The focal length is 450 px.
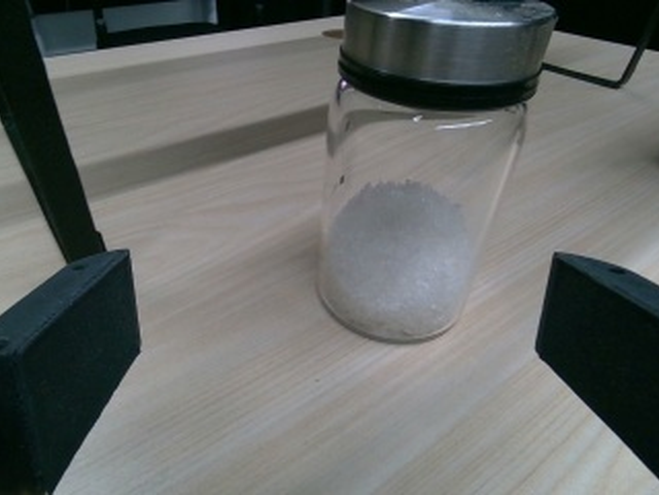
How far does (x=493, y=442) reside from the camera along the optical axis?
0.143 m

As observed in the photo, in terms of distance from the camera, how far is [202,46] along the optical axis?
0.471 m

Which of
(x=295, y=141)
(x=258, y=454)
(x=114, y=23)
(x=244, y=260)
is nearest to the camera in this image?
(x=258, y=454)

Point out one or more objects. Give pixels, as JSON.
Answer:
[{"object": "steel lid", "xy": [447, 44]}]

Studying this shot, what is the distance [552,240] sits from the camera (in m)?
0.235

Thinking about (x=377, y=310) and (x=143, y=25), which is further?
(x=143, y=25)

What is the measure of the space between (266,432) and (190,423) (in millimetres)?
24

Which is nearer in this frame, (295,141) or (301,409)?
(301,409)

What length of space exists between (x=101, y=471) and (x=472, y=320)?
0.143m

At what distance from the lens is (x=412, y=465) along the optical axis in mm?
134

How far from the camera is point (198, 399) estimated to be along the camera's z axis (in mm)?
145

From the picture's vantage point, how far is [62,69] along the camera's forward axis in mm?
383

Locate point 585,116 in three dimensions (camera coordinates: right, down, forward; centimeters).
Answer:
(20.9, -10.7, 37.9)

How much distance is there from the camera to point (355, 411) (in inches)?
5.82

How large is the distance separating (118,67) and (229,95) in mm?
126

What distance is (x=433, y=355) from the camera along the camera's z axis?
6.63 inches

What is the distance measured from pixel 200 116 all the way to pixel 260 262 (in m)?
0.173

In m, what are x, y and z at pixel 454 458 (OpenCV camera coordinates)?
(0.037, 0.064, 0.137)
